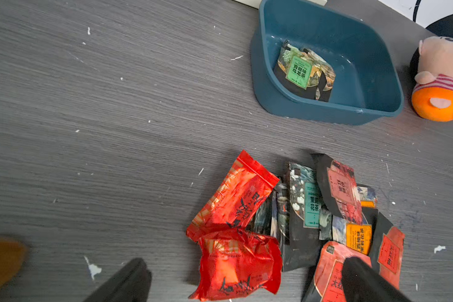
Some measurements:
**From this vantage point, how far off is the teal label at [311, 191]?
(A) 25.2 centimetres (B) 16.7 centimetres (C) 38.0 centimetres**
A

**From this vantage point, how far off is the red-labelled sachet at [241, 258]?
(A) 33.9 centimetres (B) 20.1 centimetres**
B

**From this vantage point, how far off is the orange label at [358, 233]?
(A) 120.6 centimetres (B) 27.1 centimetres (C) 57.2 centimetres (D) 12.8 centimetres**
B

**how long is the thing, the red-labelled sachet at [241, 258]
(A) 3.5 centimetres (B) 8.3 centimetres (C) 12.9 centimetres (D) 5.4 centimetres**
B

